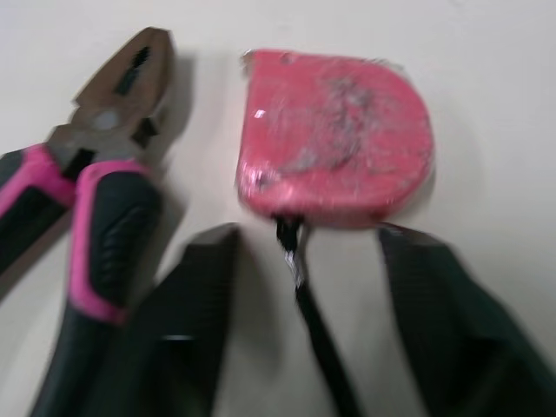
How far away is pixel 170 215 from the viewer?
0.346 feet

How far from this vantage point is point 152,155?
11.5 cm

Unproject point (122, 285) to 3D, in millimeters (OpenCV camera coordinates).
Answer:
(-38, 19, 83)

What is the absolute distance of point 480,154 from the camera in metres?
0.11

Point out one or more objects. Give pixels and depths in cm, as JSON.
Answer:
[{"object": "pink tape measure", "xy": [334, 129], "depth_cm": 10.4}, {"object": "pliers", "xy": [95, 165], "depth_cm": 9.1}]

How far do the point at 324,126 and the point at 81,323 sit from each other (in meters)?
0.08

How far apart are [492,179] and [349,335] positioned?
2.75 inches

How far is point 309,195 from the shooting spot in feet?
0.31

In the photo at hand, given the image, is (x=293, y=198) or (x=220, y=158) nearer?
(x=293, y=198)

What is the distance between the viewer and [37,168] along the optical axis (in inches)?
3.60

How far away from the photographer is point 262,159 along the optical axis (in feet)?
0.33

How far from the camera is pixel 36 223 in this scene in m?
0.09

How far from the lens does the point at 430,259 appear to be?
79 millimetres

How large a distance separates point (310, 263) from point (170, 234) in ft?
0.14

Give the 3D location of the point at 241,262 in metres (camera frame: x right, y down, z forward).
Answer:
(-0.011, 0.016, 0.099)

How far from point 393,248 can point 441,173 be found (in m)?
0.03

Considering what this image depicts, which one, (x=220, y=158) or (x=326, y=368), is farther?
(x=220, y=158)

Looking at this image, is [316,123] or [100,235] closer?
[100,235]
